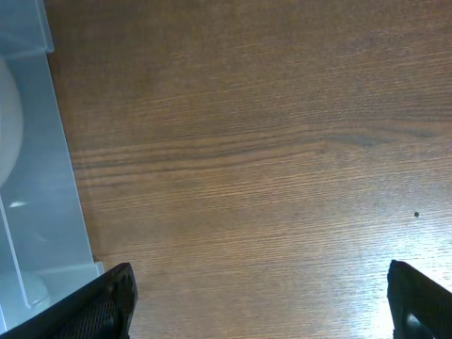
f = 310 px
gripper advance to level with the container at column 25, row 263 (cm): 16
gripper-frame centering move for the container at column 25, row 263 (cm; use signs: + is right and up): -23, -14
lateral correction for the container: left
